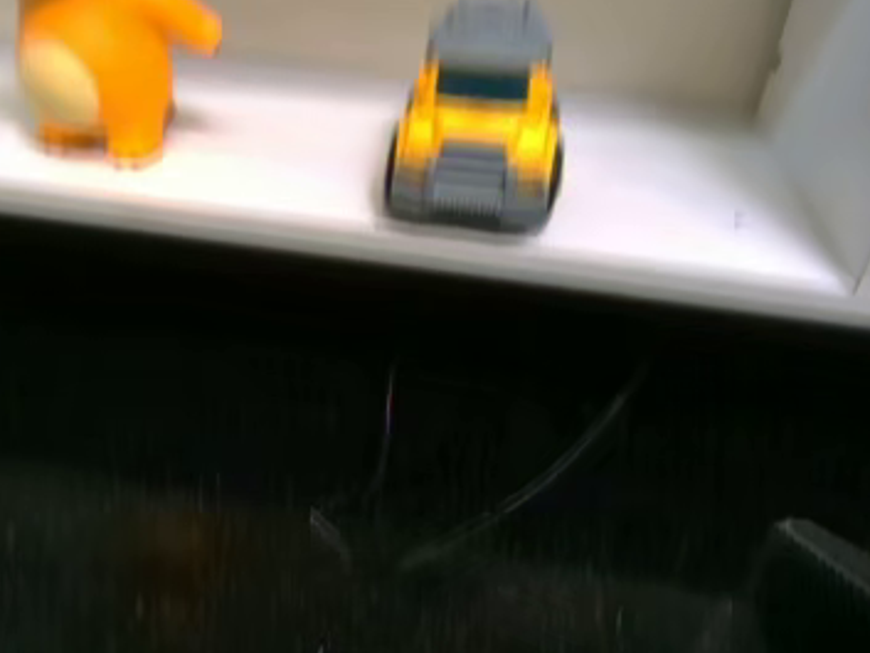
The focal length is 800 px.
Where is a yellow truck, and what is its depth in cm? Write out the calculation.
Position in the image: (479, 144)
Edge pixels: (409, 103), (559, 121)
Span in pixels = sqrt((559 - 409)^2 + (121 - 103)^2) = 151 px
Physical span: about 5.2 cm
Distance = focal length * physical span / span in pixels = 800 * 5.2 / 151 = 27.5 cm
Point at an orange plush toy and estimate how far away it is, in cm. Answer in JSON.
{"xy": [107, 8], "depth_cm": 31.0}
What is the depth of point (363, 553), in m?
0.290
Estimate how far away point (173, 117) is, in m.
0.392
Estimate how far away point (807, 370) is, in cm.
38.3
